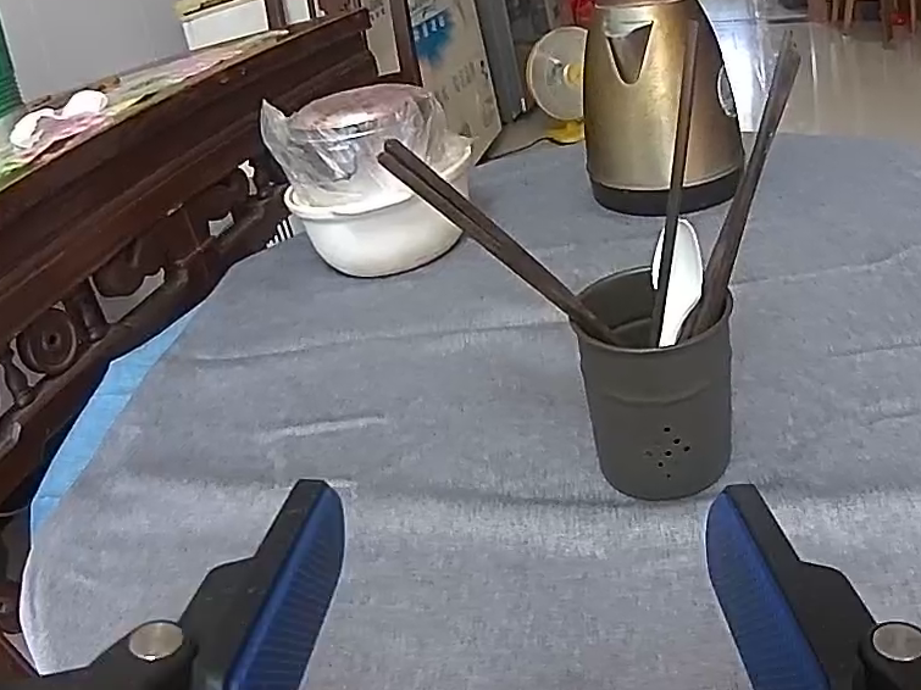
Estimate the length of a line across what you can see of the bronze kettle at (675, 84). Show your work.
Physical span ≈ 13.4 cm
Endpoints: (584, 94), (727, 79)
Apparent span = √((727 - 584)² + (94 - 79)²) = 144 px
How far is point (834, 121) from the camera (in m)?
2.555
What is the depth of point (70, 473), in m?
0.490
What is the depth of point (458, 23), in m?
2.520
